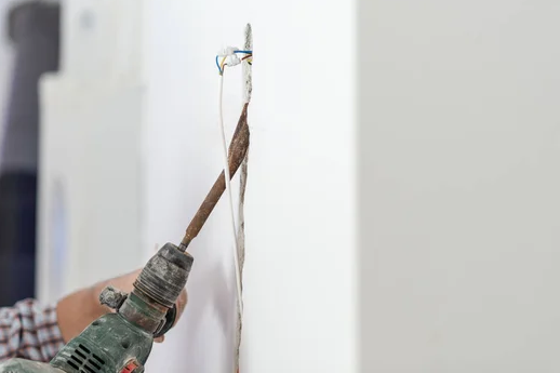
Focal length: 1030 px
**So how far is the rusty drill bit at x=220, y=183 from the spot at x=523, y=215 in centimetres? A rough figure will do. Write numbers in words.**
forty-three centimetres

**what depth is the rusty drill bit at x=220, y=183 at
I need it in centimetres. A rough figure will do. Write numbers in words.**
one hundred thirty-nine centimetres

**depth of the electrical wire at x=229, y=189
I need it in centimetres. A rough figure will do. Write numbers in words.**
one hundred thirty-six centimetres

**Any idea how far the drill chuck at x=164, y=276 is from the electrical wire at x=229, y=189 in centimetres? A rough figure will do. Write numbers in words.**
fourteen centimetres

**i need the depth for the spot at x=396, y=199
I need it in centimetres. A rough figure will do. Write numbers in words.**
one hundred seven centimetres

**From the spot at x=324, y=22, how far is the spot at x=485, y=95 in centimetres? A rough figure will do. Write numbers in words.**
nineteen centimetres

